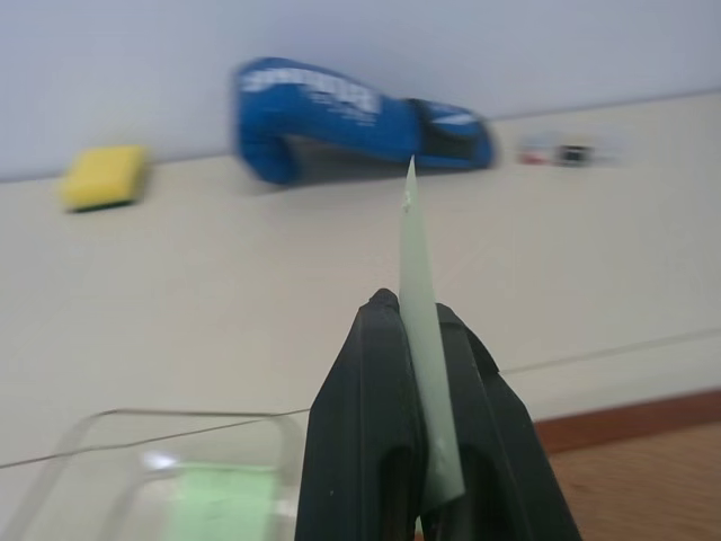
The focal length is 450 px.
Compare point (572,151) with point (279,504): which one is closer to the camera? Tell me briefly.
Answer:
It's point (279,504).
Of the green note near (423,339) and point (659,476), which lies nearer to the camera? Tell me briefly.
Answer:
Looks like the green note near (423,339).
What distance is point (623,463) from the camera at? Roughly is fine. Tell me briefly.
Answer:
Approximately 221 mm.
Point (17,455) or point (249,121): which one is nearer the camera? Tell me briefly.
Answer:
That would be point (17,455).
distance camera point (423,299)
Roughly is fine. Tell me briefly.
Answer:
Maybe 80 mm.
